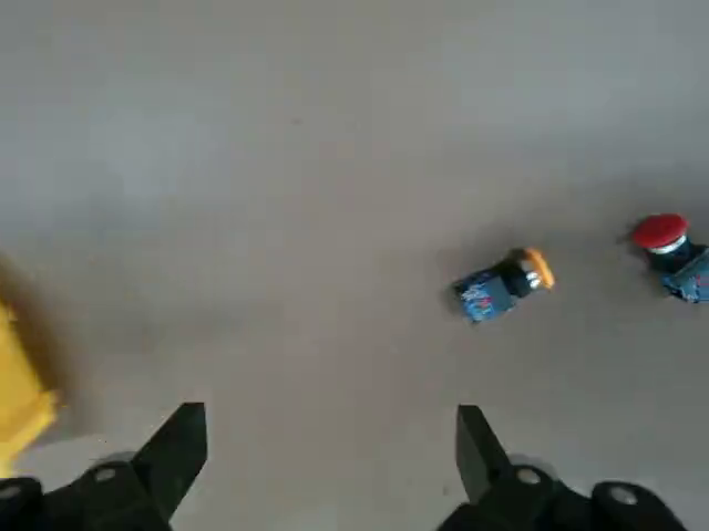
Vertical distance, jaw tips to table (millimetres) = 234
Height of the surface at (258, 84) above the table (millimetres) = 0
